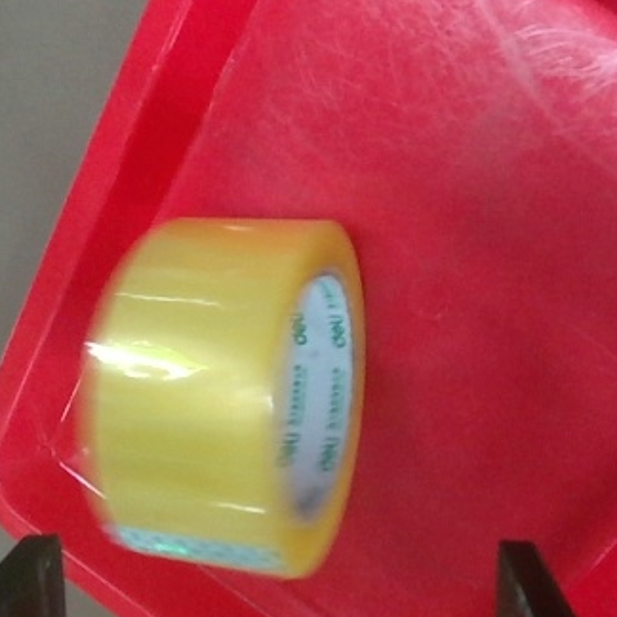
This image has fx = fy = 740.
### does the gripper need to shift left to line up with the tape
Yep

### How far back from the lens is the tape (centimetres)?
18.8 cm, roughly.

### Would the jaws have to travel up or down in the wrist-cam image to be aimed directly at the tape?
Up.

